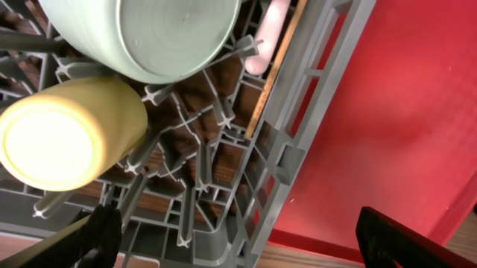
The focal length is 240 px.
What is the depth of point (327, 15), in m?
0.18
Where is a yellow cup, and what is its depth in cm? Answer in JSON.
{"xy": [64, 134], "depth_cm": 12.9}
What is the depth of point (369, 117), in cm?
28.1
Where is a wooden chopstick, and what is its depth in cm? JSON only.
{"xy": [275, 74], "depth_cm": 22.9}
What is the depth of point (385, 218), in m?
0.08
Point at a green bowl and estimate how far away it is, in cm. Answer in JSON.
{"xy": [141, 33], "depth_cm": 12.3}
